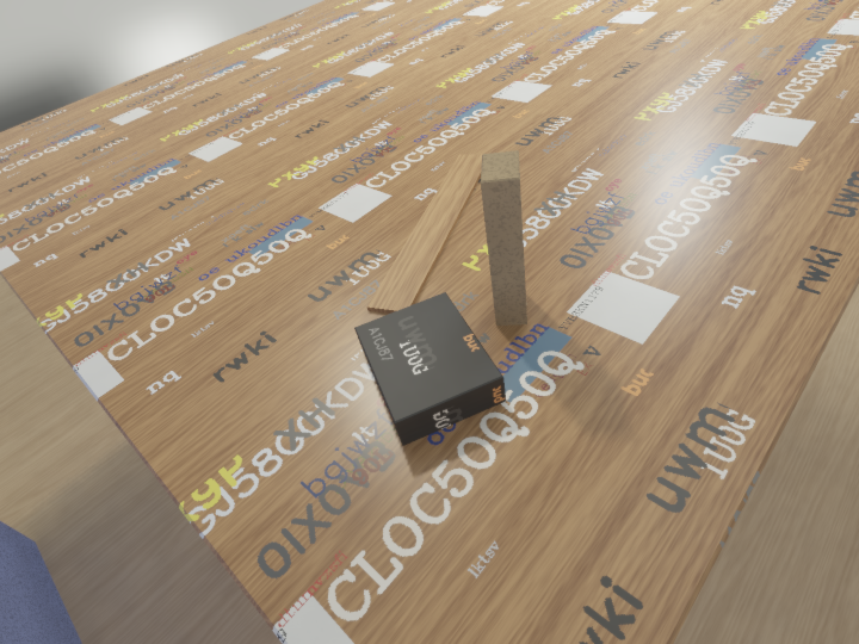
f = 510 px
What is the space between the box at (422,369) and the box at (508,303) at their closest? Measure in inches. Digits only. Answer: 0.9
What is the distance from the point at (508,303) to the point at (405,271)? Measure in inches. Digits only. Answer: 4.1
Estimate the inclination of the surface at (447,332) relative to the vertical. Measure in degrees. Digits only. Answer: 90
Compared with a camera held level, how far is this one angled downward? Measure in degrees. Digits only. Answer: 43
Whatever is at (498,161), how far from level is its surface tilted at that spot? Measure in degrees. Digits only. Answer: 0
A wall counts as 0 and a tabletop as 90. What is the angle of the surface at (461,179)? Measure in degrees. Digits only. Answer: 90
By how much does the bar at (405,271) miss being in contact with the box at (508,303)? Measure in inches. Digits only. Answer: 2.3
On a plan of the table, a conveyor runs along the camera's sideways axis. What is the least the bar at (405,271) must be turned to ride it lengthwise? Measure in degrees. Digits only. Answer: 70
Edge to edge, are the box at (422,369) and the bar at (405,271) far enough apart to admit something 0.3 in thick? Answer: Yes.
